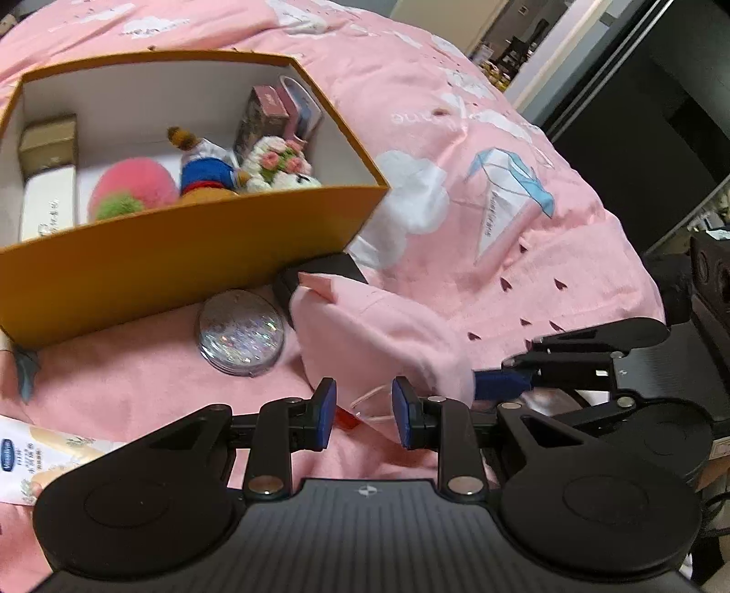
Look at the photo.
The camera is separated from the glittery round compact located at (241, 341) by 244 mm.
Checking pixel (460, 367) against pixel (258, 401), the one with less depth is pixel (460, 367).
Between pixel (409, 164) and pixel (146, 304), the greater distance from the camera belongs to pixel (409, 164).
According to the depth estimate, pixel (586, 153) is 1509 mm from the camera.
